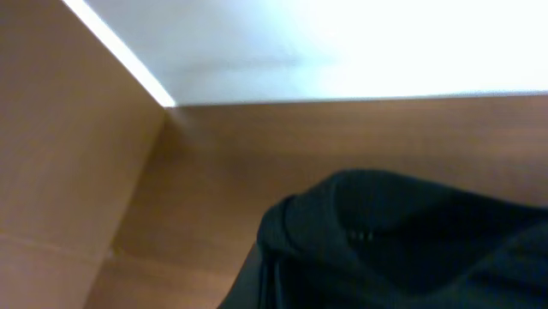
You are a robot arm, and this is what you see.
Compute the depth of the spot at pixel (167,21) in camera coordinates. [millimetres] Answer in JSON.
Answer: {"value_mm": 562}
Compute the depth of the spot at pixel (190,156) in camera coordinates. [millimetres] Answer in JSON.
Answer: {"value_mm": 709}
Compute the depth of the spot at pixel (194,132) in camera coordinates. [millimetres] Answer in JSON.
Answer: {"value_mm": 748}
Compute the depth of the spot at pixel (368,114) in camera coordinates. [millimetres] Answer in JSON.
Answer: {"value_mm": 627}
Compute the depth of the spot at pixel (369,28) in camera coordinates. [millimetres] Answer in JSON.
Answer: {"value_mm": 492}
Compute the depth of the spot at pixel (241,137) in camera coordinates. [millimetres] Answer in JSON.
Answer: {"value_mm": 695}
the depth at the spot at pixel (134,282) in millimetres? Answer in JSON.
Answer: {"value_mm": 575}
